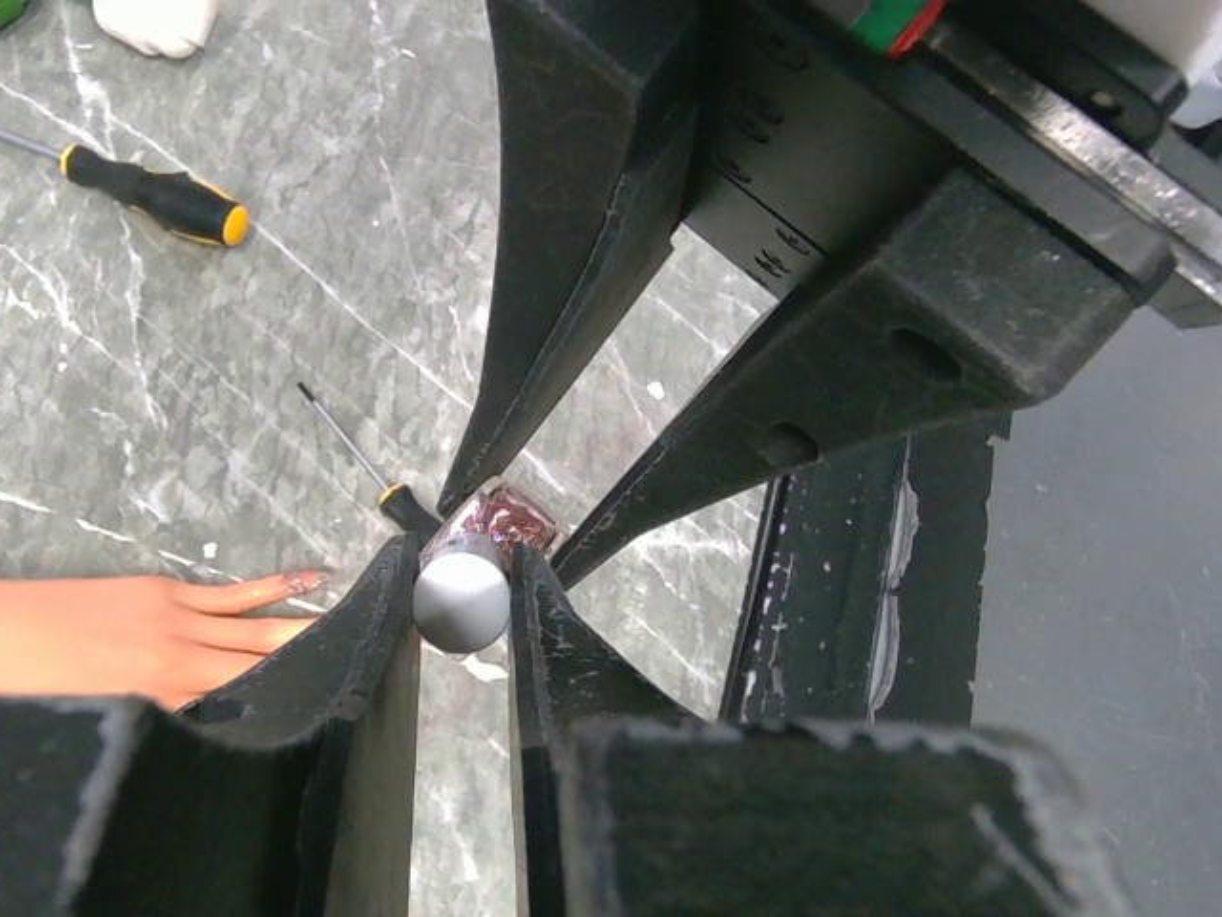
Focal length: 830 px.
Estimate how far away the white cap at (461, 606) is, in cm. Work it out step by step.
True size ≈ 1.5 cm
Endpoints: (461, 553), (461, 652)
Apparent size = 652 - 553 = 99 px
Depth = focal length · true size / apparent size = 830 · 1.5 / 99 = 12.6 cm
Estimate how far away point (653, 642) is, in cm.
40.4
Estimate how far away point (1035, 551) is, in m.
0.45
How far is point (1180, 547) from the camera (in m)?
0.47
